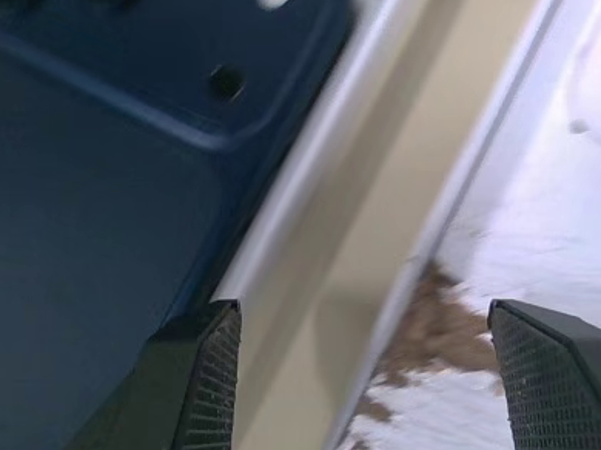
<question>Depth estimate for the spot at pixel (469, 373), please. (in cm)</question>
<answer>11.9 cm</answer>
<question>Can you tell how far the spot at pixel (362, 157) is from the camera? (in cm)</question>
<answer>13.0 cm</answer>
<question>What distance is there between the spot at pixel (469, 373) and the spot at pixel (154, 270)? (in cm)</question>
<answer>6.4 cm</answer>
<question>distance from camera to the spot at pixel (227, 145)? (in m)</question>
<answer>0.111 m</answer>
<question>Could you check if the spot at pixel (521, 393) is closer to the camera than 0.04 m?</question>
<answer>No</answer>
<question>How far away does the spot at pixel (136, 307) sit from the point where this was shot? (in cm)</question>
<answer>10.6 cm</answer>
